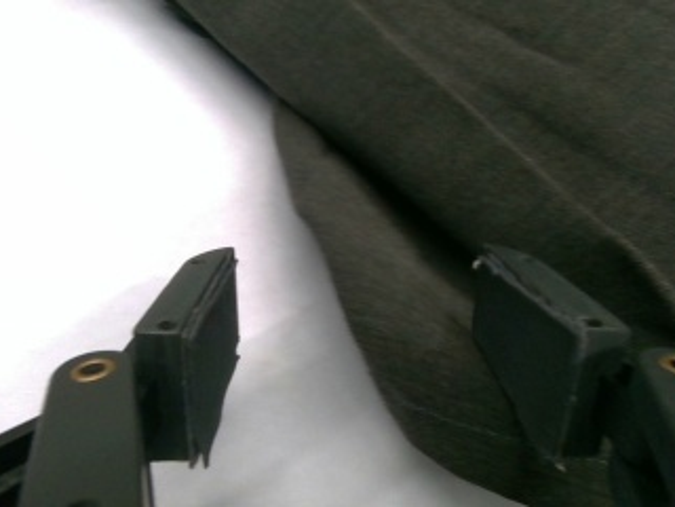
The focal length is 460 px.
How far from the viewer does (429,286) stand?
0.385 feet

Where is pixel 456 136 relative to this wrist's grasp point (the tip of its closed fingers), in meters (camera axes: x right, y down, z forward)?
(0.030, -0.040, 0.015)

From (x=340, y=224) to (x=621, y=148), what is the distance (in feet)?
0.301

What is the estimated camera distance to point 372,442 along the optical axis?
0.114 meters

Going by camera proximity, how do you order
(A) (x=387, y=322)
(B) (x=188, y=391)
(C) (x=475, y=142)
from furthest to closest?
(C) (x=475, y=142) > (A) (x=387, y=322) > (B) (x=188, y=391)

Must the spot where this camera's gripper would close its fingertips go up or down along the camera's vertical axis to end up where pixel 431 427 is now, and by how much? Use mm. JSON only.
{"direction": "down", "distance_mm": 28}

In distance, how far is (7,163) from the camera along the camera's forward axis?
14.8 centimetres

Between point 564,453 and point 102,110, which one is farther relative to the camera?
point 102,110

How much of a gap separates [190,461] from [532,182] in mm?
99

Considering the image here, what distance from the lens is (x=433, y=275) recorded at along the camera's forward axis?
0.407 feet

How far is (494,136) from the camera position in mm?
124

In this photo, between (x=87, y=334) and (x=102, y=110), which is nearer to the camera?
(x=87, y=334)

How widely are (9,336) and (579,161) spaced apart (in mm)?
171

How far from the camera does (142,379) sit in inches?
2.72

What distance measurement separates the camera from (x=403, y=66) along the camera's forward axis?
14.1 cm

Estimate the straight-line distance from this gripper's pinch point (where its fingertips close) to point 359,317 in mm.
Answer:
14

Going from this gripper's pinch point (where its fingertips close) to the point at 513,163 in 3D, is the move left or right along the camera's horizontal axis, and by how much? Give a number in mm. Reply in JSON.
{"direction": "right", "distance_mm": 42}

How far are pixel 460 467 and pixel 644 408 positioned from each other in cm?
3.9

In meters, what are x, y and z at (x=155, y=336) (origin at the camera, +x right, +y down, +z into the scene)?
(-0.028, 0.013, 0.068)

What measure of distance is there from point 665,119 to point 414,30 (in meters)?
0.089

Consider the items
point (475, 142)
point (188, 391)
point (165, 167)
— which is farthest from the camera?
point (165, 167)

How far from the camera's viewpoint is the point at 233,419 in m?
0.112

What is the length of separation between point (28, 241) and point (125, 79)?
84mm

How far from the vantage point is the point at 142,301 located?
5.00 inches

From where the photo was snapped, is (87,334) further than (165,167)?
No

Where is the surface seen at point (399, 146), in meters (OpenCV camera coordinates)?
(0.018, -0.032, 0.137)

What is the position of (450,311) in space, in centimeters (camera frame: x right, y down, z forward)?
(2.7, 1.4, 11.2)
